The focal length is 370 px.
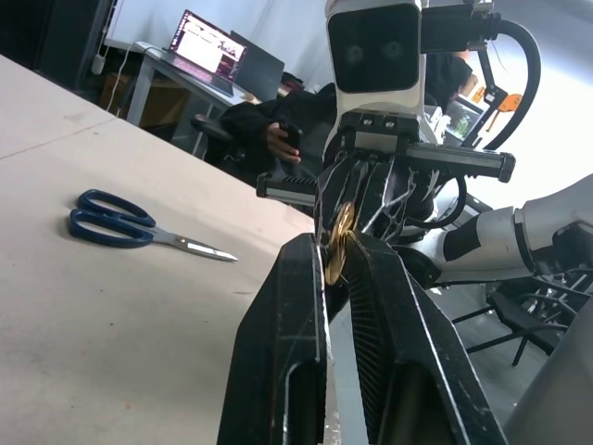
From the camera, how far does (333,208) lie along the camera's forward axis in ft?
0.439

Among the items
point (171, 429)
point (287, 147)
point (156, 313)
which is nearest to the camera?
point (171, 429)

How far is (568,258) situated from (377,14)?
251mm

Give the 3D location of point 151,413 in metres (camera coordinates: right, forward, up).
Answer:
(-0.091, 0.226, -0.117)

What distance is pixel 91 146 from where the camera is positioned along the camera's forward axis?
1.521 ft

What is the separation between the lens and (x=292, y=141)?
1180 millimetres

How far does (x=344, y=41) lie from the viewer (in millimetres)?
159

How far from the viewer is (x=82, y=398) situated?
0.695 ft

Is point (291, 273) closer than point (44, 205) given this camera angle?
Yes

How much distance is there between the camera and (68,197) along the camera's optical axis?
0.356m

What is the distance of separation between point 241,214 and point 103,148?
0.655ft

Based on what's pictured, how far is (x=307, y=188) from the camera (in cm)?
18.4

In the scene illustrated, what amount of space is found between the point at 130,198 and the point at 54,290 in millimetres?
168

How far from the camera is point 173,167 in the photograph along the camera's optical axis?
54.2 centimetres

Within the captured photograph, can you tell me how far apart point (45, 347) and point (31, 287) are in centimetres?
5.2

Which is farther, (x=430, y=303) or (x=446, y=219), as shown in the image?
(x=446, y=219)

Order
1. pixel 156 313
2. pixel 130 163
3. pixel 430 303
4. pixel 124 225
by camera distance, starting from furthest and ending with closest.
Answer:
pixel 130 163, pixel 124 225, pixel 156 313, pixel 430 303

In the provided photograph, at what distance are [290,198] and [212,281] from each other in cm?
20.5

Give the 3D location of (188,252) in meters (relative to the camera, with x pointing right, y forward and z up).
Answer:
(-0.114, 0.386, -0.029)

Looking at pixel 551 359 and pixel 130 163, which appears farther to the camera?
pixel 130 163

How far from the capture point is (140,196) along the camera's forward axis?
0.425 m

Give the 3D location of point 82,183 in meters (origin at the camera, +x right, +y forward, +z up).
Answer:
(-0.229, 0.387, 0.044)

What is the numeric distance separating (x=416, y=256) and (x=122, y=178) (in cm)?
34.5
